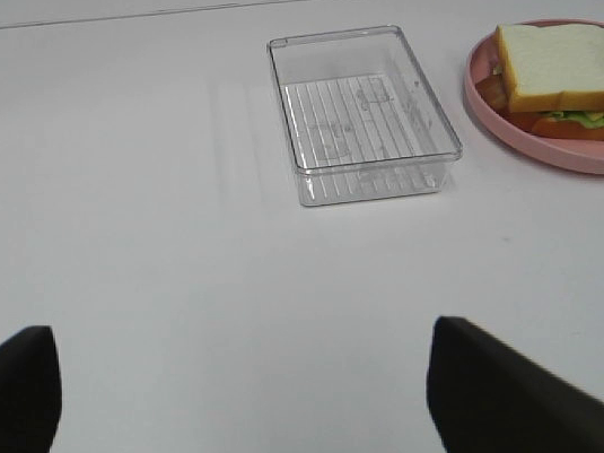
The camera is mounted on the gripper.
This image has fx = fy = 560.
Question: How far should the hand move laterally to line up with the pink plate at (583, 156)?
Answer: right 28.5 centimeters

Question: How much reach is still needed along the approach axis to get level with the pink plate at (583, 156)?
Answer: 34.2 centimeters

